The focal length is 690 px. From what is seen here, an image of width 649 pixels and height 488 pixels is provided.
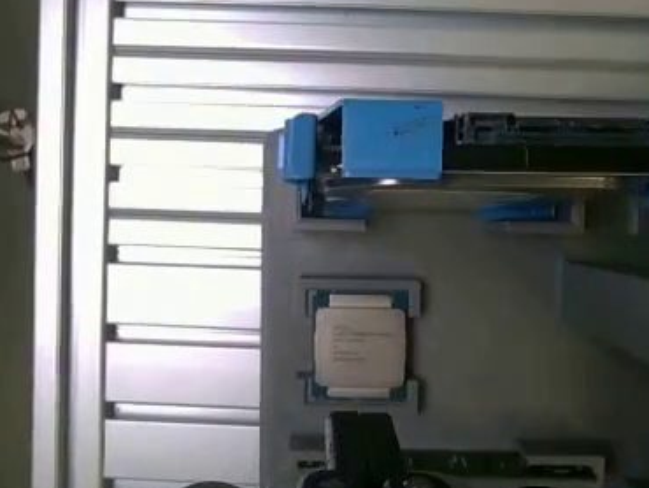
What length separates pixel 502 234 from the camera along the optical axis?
13.08 inches

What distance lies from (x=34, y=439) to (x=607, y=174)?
0.295m

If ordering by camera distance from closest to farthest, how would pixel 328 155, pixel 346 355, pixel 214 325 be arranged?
pixel 328 155 < pixel 346 355 < pixel 214 325

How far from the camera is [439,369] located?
33.5 cm

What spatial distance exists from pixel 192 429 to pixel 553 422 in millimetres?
177

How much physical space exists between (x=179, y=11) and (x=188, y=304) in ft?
0.473

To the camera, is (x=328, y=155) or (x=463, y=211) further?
(x=463, y=211)

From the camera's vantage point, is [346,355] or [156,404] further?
[156,404]

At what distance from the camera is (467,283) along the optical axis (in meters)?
0.333

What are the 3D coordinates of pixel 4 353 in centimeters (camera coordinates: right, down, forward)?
(-54.6, 18.7, 115.5)

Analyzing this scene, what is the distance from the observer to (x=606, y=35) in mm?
336

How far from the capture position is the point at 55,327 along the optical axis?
13.34 inches

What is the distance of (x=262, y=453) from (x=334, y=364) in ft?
0.199

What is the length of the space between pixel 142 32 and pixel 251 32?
2.11 inches

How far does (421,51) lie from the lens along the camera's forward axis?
0.337 metres

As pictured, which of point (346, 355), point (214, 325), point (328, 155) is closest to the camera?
point (328, 155)

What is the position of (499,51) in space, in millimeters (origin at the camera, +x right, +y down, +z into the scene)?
(84, -93, 337)

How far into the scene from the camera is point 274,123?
0.338 m

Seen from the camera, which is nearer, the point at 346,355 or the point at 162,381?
the point at 346,355

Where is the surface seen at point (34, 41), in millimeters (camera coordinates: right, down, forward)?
(-478, -334, 1114)

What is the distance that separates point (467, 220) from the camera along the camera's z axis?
332mm

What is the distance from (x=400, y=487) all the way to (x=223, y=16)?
0.276 m

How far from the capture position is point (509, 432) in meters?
0.337
